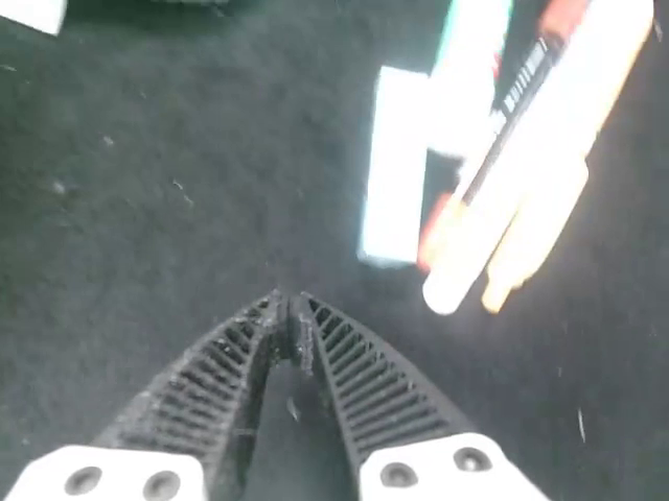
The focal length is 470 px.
For this image, determine the depth of the spot at pixel (523, 249).
(1) 154 mm (2) 357 mm (3) 544 mm (4) 235 mm
1
What is the direct line distance between the spot at pixel (536, 112) and the spot at pixel (304, 289)?
(1) 47 mm (2) 216 mm (3) 101 mm (4) 22 mm
3
I'd like the distance from the camera to the spot at pixel (189, 154).
(1) 153 mm (2) 76 mm
1
What distance is the spot at pixel (304, 289) from the camera at?
(1) 151 mm (2) 101 mm
1
What's the z-distance of the spot at pixel (536, 112) from the camera?
(1) 318 mm (2) 165 mm
2
How far back from the lens is the spot at pixel (636, 241)?
(1) 172 mm (2) 353 mm (3) 84 mm (4) 41 mm
1
Estimate how far from the lens the spot at pixel (412, 277) is.
(1) 223 mm (2) 452 mm (3) 318 mm (4) 157 mm
4
